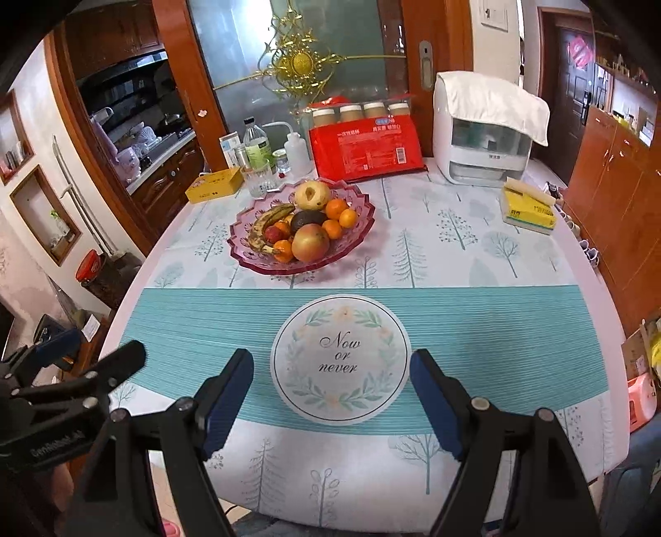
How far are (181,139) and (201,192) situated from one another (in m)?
1.331

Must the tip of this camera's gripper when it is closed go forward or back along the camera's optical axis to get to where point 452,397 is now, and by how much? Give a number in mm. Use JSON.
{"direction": "back", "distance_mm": 52}

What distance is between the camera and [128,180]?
3.477 ft

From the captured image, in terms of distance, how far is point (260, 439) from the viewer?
287 millimetres

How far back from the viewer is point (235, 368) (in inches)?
3.68

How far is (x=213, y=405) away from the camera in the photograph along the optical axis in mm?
72

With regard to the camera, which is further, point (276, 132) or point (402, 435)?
point (276, 132)

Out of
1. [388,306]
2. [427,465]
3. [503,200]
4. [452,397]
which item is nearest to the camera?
[452,397]

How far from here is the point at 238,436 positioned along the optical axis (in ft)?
0.952

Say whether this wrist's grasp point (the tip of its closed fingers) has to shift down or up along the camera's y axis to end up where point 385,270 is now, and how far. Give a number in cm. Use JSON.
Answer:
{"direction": "up", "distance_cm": 6.0}

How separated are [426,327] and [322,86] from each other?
70.0 centimetres

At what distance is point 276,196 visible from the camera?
53.2 centimetres

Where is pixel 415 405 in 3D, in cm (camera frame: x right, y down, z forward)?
(11.0, 15.8, 29.0)

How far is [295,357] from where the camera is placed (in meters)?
0.359

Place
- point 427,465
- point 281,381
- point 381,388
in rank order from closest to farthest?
point 427,465 < point 381,388 < point 281,381

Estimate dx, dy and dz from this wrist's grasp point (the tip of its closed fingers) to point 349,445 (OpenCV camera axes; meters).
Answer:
(0.022, 0.167, 0.142)

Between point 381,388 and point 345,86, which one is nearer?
point 381,388

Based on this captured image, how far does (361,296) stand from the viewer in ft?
1.337

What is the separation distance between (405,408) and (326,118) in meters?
0.618

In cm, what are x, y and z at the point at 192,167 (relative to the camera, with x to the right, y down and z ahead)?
(-106.4, -89.8, 156.9)

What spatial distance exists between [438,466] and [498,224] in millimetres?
490

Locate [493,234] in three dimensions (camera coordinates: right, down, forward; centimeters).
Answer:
(34.3, -10.6, 44.9)

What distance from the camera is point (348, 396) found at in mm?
313

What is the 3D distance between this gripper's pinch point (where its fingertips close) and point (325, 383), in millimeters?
223

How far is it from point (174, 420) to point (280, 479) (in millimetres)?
281

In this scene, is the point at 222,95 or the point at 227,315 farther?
the point at 222,95

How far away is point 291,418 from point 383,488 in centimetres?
15.6
